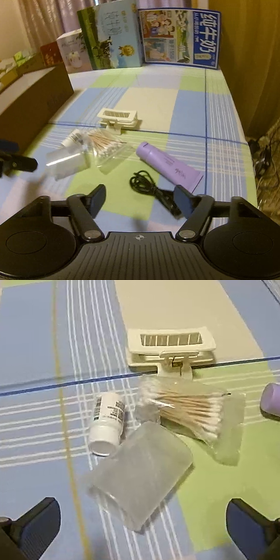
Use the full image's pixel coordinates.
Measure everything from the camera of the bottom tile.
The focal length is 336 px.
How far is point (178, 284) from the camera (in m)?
0.41
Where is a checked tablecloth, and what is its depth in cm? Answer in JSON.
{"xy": [165, 285], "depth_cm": 40.8}
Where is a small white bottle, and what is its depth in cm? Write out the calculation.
Position in the image: (107, 423)
Endpoints: (102, 456), (111, 392)
Apparent span = sqrt((111 - 102)**2 + (456 - 392)**2) = 65 px
Real span ~ 5.3 cm
Distance = focal length * real span / apparent span = 336 * 5.3 / 65 = 27.4 cm
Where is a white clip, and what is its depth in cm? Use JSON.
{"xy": [172, 347], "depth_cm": 30.9}
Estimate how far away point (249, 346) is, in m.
0.36
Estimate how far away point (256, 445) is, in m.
0.29
